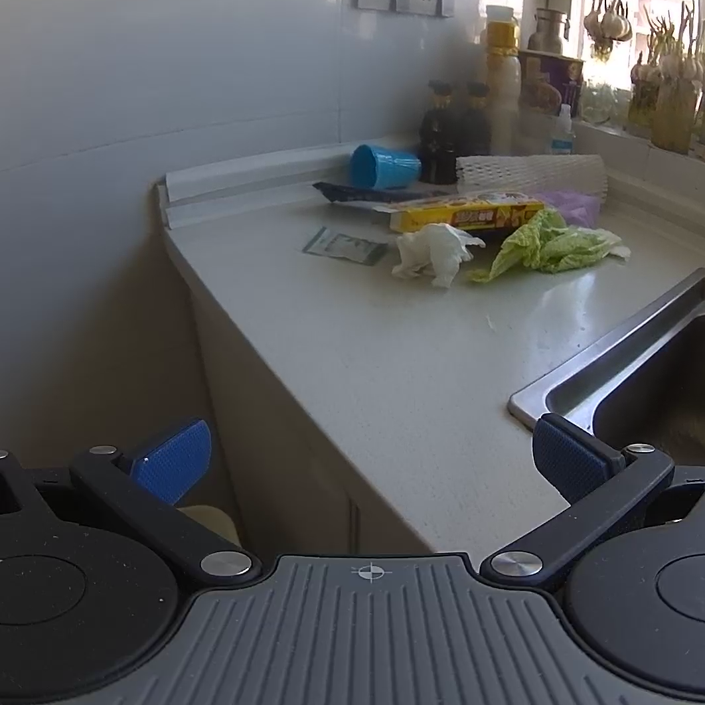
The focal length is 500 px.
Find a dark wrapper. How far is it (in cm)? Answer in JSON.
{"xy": [355, 194], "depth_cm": 58.4}
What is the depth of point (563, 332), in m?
0.385
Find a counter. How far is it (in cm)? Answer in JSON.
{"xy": [391, 360], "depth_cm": 35.0}
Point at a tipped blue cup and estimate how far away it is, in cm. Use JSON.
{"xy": [385, 168], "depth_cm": 63.0}
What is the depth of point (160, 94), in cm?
48.1
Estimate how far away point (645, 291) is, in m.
0.454
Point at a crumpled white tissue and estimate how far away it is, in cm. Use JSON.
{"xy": [435, 254], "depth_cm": 42.7}
